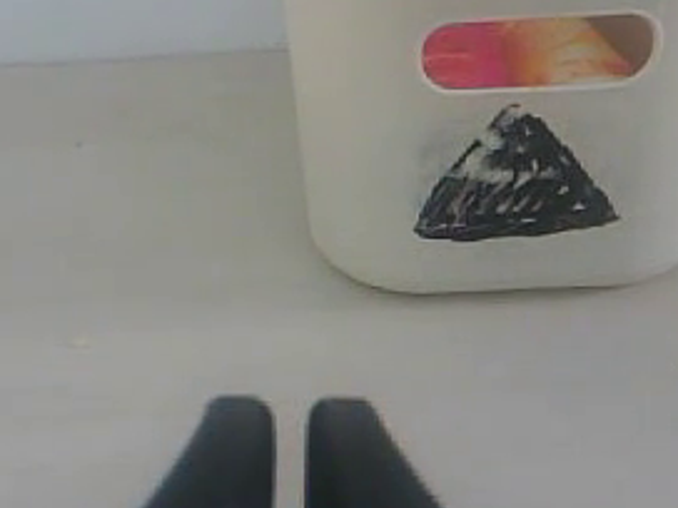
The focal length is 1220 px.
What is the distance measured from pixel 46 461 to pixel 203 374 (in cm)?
6.5

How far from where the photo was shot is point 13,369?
46.1 centimetres

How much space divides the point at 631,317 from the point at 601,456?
8.0 cm

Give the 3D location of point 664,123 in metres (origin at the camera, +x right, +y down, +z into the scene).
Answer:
(0.117, -0.047, 0.444)

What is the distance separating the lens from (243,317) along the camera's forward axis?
47.9 centimetres

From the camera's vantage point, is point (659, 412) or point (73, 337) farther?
point (73, 337)

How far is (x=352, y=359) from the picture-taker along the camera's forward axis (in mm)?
454

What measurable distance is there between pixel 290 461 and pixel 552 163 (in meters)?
0.355

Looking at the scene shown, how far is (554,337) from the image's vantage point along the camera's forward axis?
0.460 metres

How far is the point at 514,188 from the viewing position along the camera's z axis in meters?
0.458

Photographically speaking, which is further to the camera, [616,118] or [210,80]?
[210,80]

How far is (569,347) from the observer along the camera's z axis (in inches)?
17.87

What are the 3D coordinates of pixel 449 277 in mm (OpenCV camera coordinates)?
(43, 9, 482)

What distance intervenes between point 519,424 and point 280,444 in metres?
0.326

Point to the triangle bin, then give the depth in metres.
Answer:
(512,192), 0.459 metres

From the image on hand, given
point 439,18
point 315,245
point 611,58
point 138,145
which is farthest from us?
point 138,145

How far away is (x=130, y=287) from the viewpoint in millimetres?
502

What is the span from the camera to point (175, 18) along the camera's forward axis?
2.225ft
